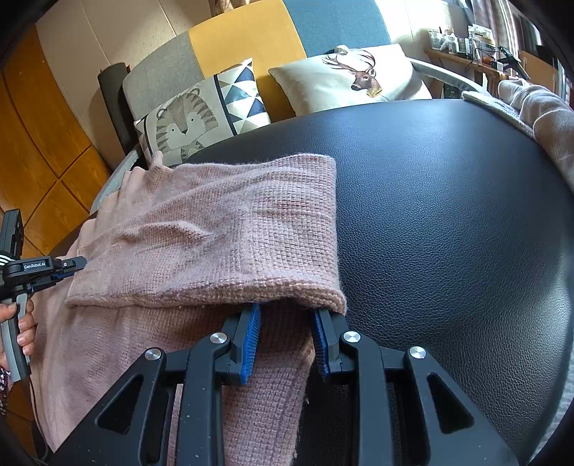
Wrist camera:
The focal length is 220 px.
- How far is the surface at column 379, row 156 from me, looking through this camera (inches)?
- Approximately 7.8 inches.
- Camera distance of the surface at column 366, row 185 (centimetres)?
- Approximately 17.8 centimetres.
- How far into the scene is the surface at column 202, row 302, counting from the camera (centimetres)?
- Approximately 11.3 centimetres.
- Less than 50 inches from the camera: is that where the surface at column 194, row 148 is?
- Yes.
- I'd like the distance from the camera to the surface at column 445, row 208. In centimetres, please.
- Approximately 13.8 centimetres.
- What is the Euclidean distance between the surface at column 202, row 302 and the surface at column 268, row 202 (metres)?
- Approximately 0.078 metres.
